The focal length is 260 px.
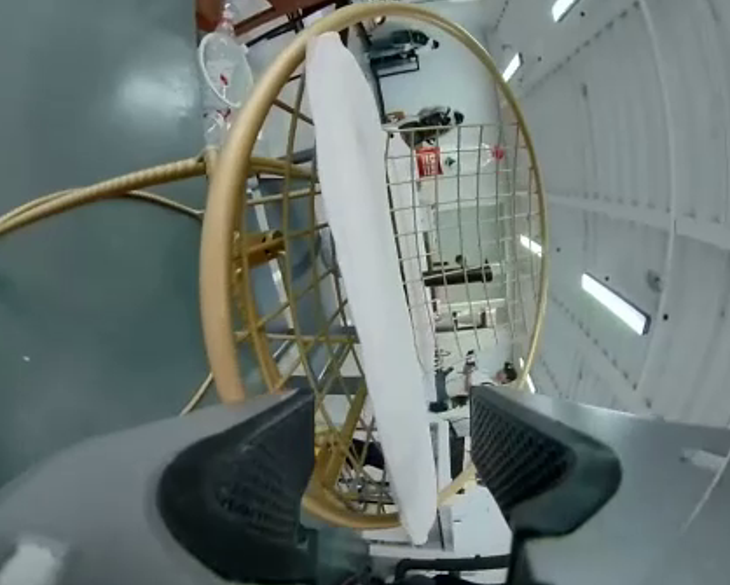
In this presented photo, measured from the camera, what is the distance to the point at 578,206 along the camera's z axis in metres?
2.59

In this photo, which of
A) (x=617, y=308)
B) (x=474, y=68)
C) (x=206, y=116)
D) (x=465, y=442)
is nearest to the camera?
(x=206, y=116)

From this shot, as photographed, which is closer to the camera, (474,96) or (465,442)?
(465,442)

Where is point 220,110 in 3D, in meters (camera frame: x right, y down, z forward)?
(-0.443, -0.529, 0.633)

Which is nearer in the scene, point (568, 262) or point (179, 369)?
point (179, 369)

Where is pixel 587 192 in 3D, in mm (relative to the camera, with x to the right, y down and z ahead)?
(2672, -1147, 2400)

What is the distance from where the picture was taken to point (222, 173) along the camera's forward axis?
3.71 inches

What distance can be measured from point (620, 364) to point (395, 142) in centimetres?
346.0

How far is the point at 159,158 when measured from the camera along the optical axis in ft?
1.52

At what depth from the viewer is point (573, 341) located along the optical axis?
3324 mm

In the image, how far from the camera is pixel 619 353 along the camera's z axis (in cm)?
221.3

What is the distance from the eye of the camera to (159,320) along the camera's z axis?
0.46m

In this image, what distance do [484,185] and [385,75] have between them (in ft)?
9.83

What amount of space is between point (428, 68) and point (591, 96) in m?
3.40

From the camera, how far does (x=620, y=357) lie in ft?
7.15

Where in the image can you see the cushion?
[358, 259]

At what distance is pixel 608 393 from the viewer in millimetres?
2423

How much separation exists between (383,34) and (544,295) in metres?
5.40
